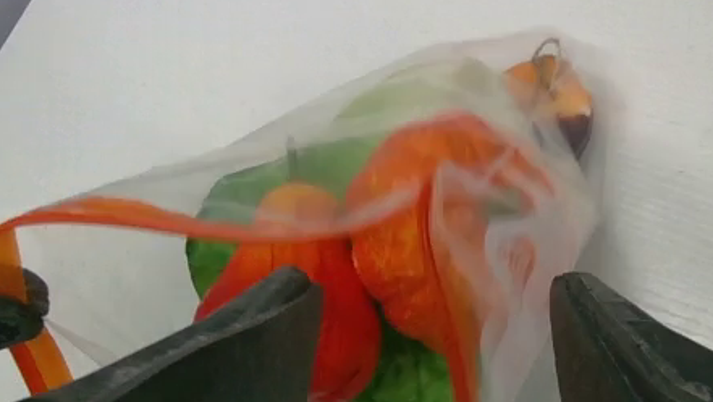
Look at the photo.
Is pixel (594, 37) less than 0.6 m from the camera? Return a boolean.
true
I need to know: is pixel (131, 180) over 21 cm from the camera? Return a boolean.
true
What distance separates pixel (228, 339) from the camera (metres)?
0.100 m
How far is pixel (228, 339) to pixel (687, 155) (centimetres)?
29.8 cm
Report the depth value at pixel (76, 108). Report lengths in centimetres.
55.5 cm
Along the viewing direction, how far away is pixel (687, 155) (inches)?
13.0 in
